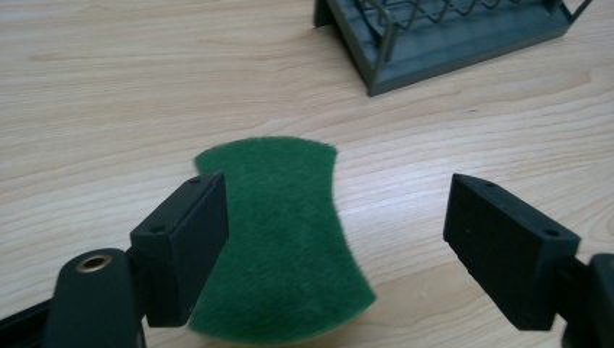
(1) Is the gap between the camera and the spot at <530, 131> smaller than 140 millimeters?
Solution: No.
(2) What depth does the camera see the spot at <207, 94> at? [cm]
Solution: 22.1 centimeters.
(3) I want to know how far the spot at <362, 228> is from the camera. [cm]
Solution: 17.8 centimeters.
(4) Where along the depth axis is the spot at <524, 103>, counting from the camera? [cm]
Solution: 24.7 centimeters.
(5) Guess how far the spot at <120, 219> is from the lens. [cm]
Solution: 16.8 centimeters.
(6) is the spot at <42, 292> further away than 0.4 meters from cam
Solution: No.
